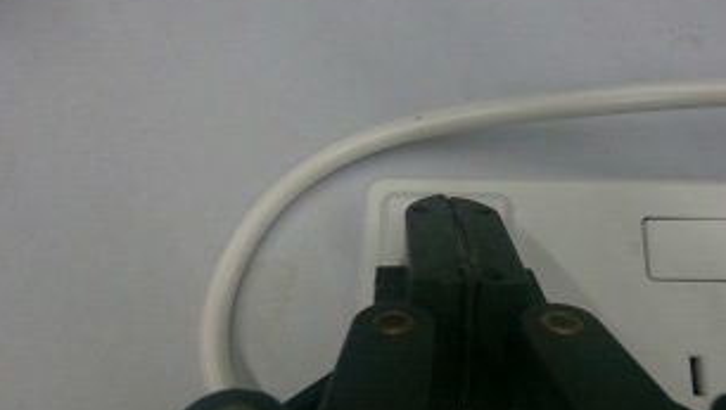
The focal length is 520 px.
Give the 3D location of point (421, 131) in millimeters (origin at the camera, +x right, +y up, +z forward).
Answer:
(16, 19, 135)

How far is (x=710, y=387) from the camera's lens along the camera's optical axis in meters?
0.099

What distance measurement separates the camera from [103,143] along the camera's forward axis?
0.519 feet

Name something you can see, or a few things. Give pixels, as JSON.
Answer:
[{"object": "white cable", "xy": [399, 133]}]

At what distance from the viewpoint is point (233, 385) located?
0.430 ft

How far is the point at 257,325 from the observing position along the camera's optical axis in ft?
0.454

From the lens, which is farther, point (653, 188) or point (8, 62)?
point (8, 62)

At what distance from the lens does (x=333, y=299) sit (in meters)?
0.138

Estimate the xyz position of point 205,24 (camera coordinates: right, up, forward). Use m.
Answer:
(-0.049, 0.056, 0.165)

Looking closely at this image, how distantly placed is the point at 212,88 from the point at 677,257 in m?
0.133

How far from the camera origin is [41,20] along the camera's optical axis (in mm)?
172

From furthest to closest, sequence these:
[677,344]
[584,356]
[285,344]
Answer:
1. [285,344]
2. [677,344]
3. [584,356]

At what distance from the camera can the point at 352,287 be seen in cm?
13.8

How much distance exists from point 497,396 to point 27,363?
0.426 feet

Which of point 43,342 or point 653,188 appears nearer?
point 653,188

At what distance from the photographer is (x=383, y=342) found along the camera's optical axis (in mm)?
67

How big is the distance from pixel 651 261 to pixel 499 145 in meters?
0.053
